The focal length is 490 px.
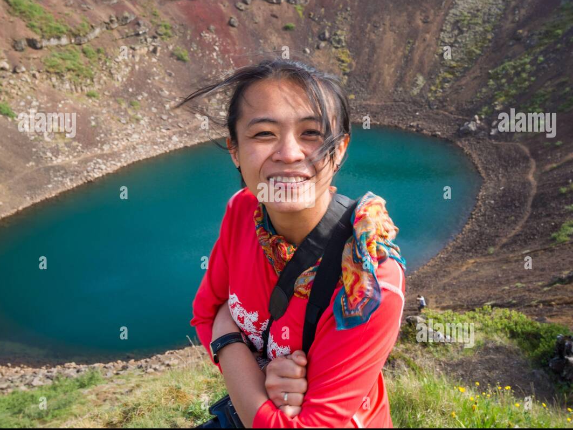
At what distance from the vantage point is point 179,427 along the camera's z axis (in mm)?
4217

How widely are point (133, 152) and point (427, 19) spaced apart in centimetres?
2282

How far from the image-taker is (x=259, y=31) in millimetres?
35501

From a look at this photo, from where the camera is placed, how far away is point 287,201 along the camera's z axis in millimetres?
1752

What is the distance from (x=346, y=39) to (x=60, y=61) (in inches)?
753

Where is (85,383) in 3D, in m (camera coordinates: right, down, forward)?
(-3.87, 3.24, 9.48)

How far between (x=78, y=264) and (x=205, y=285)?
17.0m

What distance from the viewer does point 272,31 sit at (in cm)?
3566

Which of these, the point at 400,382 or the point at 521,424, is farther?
the point at 400,382

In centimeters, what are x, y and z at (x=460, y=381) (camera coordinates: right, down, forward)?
(255, 244, 721)

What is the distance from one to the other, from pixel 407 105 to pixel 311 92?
3078cm

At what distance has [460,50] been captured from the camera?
32616 mm

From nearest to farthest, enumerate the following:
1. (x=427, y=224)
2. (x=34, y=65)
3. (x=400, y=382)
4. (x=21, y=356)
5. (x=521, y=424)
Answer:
(x=521, y=424), (x=400, y=382), (x=21, y=356), (x=427, y=224), (x=34, y=65)

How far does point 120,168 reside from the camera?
2468 cm

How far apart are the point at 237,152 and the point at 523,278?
12.7m

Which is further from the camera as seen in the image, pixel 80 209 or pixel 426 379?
pixel 80 209

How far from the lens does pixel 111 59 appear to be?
96.5 feet

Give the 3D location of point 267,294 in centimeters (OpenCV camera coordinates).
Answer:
(-8, 32, 196)

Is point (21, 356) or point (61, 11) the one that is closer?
point (21, 356)

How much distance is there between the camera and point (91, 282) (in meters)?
16.7

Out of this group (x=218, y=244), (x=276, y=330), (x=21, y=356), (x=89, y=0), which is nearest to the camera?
(x=276, y=330)

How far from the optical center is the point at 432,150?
26.0 metres
